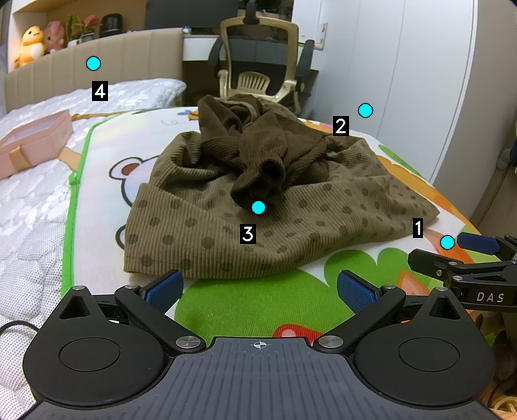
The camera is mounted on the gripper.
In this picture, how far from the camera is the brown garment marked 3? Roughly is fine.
26 cm
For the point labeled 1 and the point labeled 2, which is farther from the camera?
the point labeled 2
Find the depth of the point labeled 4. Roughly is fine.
103 cm
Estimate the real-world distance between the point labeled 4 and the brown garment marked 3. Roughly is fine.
161 cm
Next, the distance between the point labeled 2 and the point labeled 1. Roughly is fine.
103 cm
